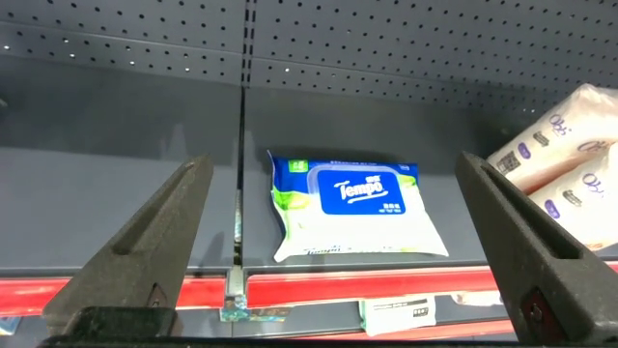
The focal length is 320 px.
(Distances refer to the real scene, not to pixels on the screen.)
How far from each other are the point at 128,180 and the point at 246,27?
245 millimetres

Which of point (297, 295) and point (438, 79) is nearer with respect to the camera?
point (297, 295)

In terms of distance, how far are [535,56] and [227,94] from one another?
1.606 ft

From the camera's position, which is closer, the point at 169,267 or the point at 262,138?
the point at 169,267

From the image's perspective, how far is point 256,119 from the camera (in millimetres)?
453

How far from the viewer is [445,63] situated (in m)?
0.493

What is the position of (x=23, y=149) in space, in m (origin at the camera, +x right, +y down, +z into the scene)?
(-0.313, -0.026, 0.344)

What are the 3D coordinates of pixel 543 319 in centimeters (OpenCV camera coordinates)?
(5.6, 3.5, 7.4)

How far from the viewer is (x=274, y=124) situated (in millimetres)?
455

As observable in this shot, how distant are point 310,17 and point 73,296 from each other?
424 millimetres

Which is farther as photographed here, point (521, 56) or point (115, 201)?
point (521, 56)

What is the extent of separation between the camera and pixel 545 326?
7.3cm

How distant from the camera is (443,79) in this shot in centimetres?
51.8

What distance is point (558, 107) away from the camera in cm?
38.0

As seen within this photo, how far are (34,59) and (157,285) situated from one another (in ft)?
1.665

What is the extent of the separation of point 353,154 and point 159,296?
15.37 inches

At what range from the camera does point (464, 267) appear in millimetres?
380

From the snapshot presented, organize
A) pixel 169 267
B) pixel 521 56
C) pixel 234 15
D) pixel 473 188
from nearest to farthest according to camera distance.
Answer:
pixel 169 267
pixel 473 188
pixel 234 15
pixel 521 56

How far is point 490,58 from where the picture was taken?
493 millimetres

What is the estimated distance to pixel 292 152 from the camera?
1.413 ft

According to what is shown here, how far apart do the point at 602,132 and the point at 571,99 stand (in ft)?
0.163

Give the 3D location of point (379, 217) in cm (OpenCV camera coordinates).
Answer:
(7.7, 4.7, 33.4)

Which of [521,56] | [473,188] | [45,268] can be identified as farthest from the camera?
[521,56]
